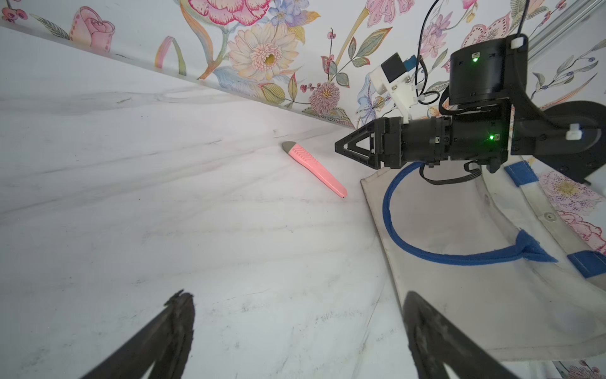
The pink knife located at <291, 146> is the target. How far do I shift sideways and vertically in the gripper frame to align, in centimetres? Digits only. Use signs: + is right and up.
-1.7, -3.4

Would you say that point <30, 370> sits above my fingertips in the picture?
no

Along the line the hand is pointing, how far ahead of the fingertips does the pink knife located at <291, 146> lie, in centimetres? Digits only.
33.1

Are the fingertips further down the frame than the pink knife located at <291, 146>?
yes

